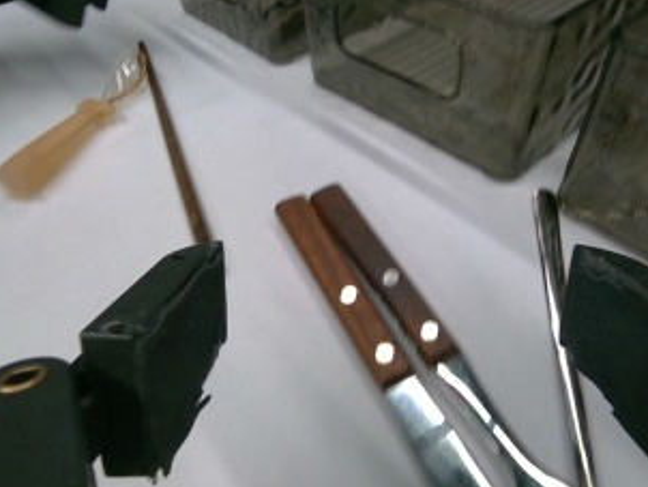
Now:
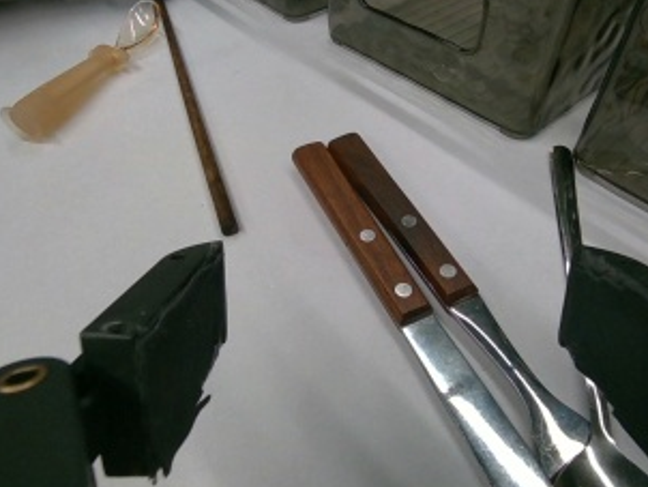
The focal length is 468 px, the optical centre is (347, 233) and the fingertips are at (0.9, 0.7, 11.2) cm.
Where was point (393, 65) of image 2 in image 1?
[376, 108]
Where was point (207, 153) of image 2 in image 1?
[192, 205]
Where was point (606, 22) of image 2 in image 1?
[583, 64]
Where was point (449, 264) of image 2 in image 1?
[431, 322]
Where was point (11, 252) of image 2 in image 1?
out of view
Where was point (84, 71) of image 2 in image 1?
[71, 127]
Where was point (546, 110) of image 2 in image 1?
[528, 152]
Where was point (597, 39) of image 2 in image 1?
[575, 81]
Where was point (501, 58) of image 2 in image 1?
[479, 103]
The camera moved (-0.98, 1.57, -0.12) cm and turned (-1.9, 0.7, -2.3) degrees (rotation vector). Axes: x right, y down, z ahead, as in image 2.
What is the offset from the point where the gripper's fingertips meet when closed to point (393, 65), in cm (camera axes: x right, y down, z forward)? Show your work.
Same point in image 1: (376, 108)
Lens distortion: small
With the camera's turn undone = (376, 108) rotated by (1.9, -0.7, 2.3) degrees = (376, 92)
Parallax in y = 92 - 65 = 27 px
Pixels from centre = 92 - 233 = -141 px
Depth = (focal length · move down - pixels from centre · move ahead) / parallax = (468 · 1.57 - (-141) · (-0.12)) / 27 = (734.76 - 16.92) / 27 = 717.84 / 27 = 26.6 cm
Right of the camera = (x - centre x) · depth / focal length = (393 - 347) · 26.6 / 468 = 2.6 cm
Down from the camera = (y - centre y) · depth / focal length = (65 - 233) · 26.6 / 468 = -9.5 cm
From the fingertips = (right, down, depth) - fingertips = (2.6, -9.5, 26.6) - (0.9, 0.7, 11.2) = (1.7, -10.2, 15.4) cm
Would closing now pinch that exact spot? no
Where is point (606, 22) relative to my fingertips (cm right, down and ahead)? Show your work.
Same point in image 1: (583, 64)
Lens distortion: small
With the camera's turn undone = (583, 64) rotated by (1.9, -0.7, 2.3) degrees = (586, 57)
Parallax in y = 57 - 22 = 35 px
Pixels from centre = 57 - 233 = -176 px
Depth = (focal length · move down - pixels from centre · move ahead) / parallax = (468 · 1.57 - (-176) · (-0.12)) / 35 = (734.76 - 21.12) / 35 = 713.64 / 35 = 20.4 cm
Right of the camera ≈ 11.4 cm
Down from the camera ≈ -9.3 cm
From the fingertips = (right, down, depth) - fingertips = (11.4, -9.3, 20.4) - (0.9, 0.7, 11.2) = (10.5, -10.0, 9.2) cm
Would closing now pinch that exact spot? no
